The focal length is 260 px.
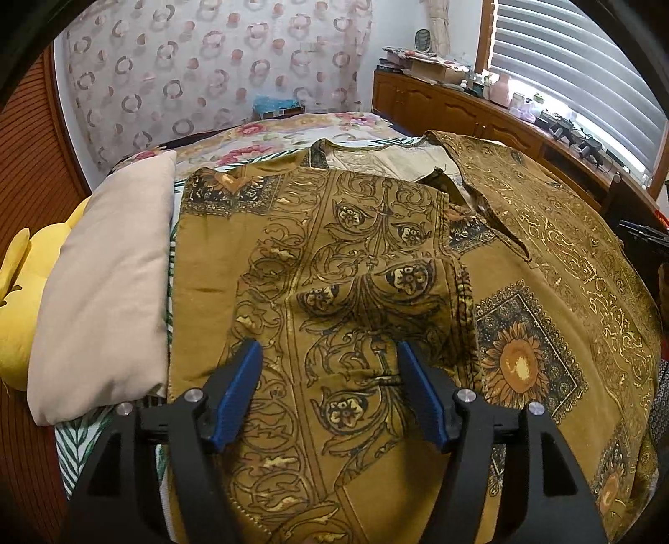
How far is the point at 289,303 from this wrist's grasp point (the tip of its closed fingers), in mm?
31

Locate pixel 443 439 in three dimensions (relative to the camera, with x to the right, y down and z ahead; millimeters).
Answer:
(33, 48, 60)

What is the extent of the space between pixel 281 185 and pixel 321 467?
17.6 cm

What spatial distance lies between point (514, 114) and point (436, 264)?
5.025 ft

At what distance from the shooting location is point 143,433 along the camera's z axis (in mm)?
54

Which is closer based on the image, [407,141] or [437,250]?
[437,250]

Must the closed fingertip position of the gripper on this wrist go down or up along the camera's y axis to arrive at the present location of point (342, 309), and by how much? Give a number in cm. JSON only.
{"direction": "up", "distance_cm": 2.0}

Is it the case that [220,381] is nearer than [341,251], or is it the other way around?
[220,381]

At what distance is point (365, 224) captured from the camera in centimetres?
16.9

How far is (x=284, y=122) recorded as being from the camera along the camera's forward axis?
1.092m

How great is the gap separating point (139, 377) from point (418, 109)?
1.986 m

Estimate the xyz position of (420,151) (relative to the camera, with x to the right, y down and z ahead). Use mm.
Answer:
(110, -157, 277)

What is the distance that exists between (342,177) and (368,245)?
6.1 centimetres

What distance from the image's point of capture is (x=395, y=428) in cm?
9.8

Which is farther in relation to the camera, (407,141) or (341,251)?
(407,141)

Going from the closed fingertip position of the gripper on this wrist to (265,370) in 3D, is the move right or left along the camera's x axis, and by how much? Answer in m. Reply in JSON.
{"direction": "left", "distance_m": 0.030}

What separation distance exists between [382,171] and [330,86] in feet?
6.386

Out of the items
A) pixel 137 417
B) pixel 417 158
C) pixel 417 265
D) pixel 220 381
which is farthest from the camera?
pixel 417 158

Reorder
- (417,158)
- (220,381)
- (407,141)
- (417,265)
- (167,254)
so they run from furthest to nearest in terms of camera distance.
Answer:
1. (407,141)
2. (417,158)
3. (167,254)
4. (417,265)
5. (220,381)

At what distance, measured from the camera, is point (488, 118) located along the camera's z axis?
1030 mm

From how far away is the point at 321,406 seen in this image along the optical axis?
10.4 cm

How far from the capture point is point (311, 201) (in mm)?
167

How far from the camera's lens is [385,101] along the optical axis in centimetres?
173.9

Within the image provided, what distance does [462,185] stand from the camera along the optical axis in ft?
0.756

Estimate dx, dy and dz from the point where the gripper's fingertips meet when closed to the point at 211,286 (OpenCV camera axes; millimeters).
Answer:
(-70, -30, 8)

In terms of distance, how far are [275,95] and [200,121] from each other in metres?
0.586

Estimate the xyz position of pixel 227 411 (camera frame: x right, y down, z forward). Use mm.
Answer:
(-34, 43, 71)
